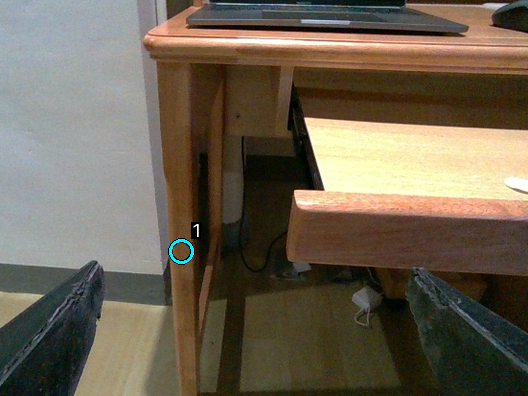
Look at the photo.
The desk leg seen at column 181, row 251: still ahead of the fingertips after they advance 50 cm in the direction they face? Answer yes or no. no
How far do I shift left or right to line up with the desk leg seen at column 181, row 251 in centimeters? left: 6.4 cm
